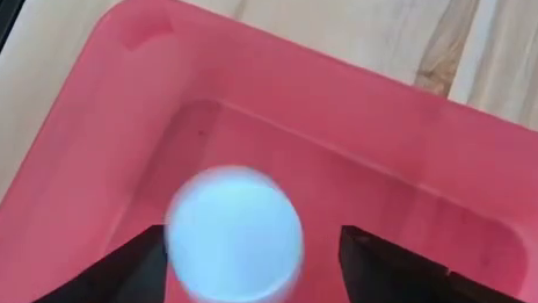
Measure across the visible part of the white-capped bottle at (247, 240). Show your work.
Real size ≈ 3.6 cm
Opposite edges: (167, 240), (303, 240)
Size in the image = 303 - 167 = 136 px
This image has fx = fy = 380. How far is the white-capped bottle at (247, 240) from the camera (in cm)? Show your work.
Depth = focal length × real size / size in the image = 380 × 3.6 / 136 = 10.1 cm
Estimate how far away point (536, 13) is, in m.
0.166
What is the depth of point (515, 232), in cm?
15.3
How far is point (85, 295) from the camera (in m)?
0.065
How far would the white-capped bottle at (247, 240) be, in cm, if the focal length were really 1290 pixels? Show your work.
Depth = focal length × real size / size in the image = 1290 × 3.6 / 136 = 34.1 cm
